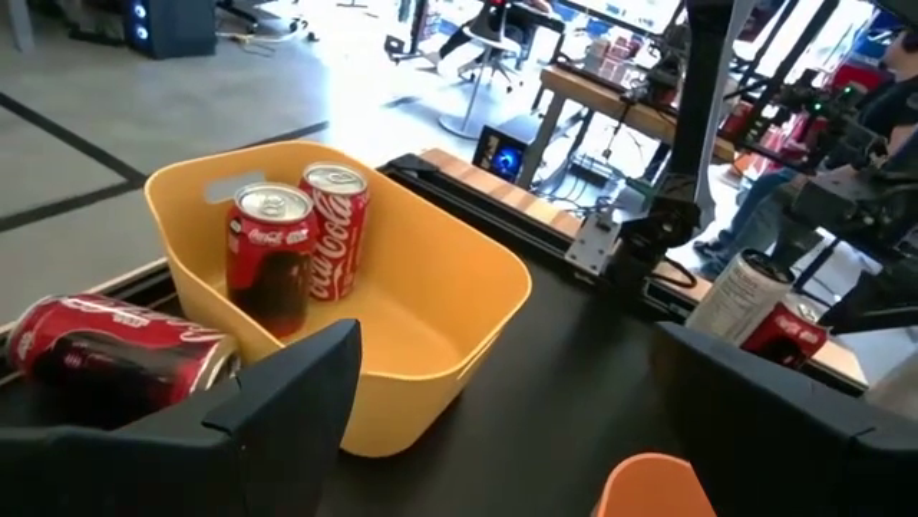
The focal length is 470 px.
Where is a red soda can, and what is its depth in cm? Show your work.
Pixel: (273, 234)
Opposite edges: (229, 257), (310, 262)
Size in pixels = sqrt((310 - 229)**2 + (262 - 257)**2) = 81 px
Physical size ~ 5.9 cm
Distance = focal length * physical size / size in pixels = 470 * 5.9 / 81 = 34.2 cm
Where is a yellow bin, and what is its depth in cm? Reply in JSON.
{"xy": [445, 285], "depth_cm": 44.1}
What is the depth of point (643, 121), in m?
1.76
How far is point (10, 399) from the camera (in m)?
0.30
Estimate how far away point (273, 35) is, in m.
3.98
